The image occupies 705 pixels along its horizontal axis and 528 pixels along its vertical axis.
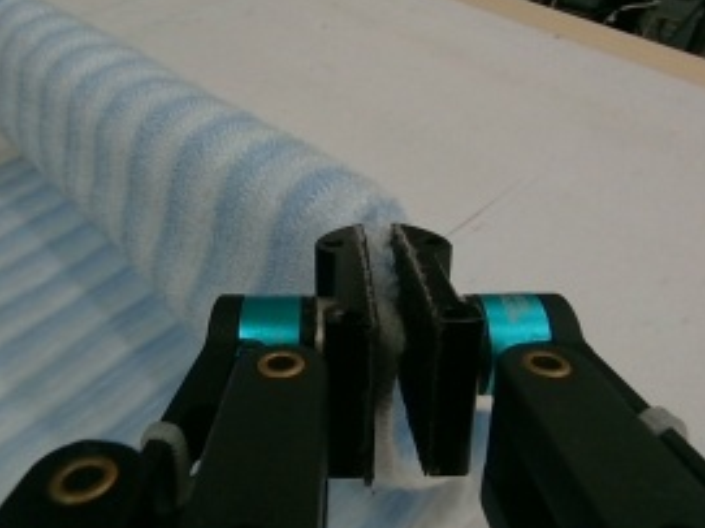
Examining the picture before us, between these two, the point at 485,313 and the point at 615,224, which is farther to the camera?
the point at 615,224

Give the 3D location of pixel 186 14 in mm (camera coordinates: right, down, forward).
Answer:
(-120, -179, 395)

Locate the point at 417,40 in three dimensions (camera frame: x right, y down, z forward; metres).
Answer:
(0.041, -0.142, 0.359)

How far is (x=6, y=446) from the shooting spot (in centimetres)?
17.3

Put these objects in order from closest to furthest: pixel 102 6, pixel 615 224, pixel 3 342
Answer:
pixel 3 342 < pixel 615 224 < pixel 102 6

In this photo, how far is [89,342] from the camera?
199 millimetres

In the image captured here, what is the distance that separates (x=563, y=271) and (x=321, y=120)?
146 millimetres

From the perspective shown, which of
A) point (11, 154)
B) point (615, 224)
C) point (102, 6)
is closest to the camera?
point (615, 224)

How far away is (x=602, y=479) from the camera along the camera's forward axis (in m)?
0.052

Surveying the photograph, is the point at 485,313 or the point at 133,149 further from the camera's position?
the point at 133,149

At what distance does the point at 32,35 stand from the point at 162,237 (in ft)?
0.327

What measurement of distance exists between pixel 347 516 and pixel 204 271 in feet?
0.264

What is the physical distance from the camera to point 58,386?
187 millimetres

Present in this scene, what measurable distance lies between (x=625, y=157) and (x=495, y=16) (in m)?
0.161

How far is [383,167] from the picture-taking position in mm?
268

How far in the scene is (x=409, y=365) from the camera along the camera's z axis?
9.1cm

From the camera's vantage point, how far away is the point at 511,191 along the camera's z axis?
0.838ft

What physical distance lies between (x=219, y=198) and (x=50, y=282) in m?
0.107

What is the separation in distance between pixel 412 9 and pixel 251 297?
361 mm

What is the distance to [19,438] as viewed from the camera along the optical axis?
0.572 ft

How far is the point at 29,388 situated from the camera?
0.611 feet

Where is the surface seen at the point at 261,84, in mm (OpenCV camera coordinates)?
(-53, -104, 324)

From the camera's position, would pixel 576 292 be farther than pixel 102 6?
No
